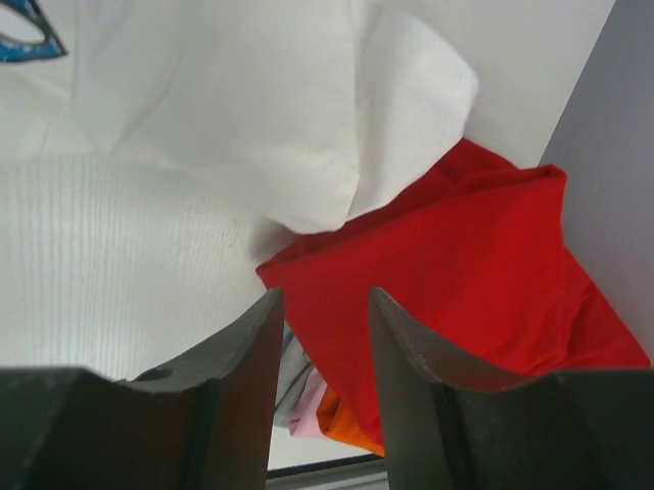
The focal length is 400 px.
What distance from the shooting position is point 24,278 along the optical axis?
23.1cm

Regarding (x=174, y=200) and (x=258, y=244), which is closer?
(x=174, y=200)

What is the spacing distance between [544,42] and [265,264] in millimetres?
270

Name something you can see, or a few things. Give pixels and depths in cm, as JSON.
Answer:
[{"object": "red t-shirt", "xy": [460, 265], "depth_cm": 22.7}, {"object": "white t-shirt", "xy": [204, 133], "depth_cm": 21.3}]

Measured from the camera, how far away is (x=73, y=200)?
22.4 centimetres

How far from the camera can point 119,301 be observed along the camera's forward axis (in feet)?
0.852

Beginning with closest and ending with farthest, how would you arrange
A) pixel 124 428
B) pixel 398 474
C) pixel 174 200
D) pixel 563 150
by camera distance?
pixel 124 428 → pixel 398 474 → pixel 174 200 → pixel 563 150

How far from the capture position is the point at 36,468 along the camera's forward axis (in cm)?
3.0

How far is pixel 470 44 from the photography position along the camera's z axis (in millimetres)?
278

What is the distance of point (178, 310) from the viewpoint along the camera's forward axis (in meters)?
0.280

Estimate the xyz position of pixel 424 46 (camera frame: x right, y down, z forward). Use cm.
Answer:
(4.8, -10.2, 19.7)

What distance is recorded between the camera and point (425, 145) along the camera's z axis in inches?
8.47

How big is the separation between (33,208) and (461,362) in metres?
0.239

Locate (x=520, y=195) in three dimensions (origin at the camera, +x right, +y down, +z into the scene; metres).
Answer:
(0.102, -0.029, 0.211)

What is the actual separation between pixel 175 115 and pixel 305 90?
7.7 cm

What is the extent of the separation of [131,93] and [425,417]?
222mm

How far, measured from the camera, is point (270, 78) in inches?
7.89

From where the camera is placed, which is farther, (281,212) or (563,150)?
(563,150)
